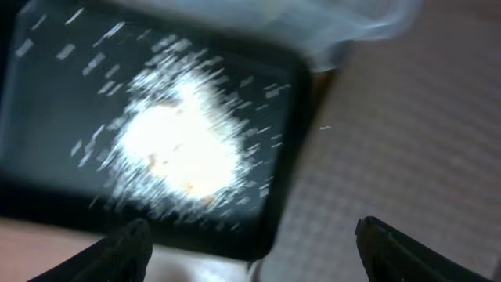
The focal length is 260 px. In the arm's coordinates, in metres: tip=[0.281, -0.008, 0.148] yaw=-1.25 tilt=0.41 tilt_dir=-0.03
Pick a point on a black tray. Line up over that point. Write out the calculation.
Black tray: pixel (47, 157)
Where the gripper would land: (228, 164)
Offset right in the picture ≈ -0.164 m
Offset up in the picture ≈ 0.008 m
Picture right, in the arm's axes = (cos(yaw), sin(yaw)) = (cos(-1.25), sin(-1.25)) = (0.315, -0.949)
Picture up, in the arm's axes = (-sin(yaw), cos(yaw)) = (0.949, 0.315)
Move = offset right * picture right + offset up * picture up = -0.164 * (0.315, -0.949) + 0.008 * (0.949, 0.315) = (-0.044, 0.158) m
New position = tip + move = (0.281, -0.008) + (-0.044, 0.158) = (0.237, 0.150) m
Length of the move = sqrt((-0.044)^2 + 0.158^2) = 0.164 m
Already lined up (within 0.02 m)? 0.164 >= 0.02, so no
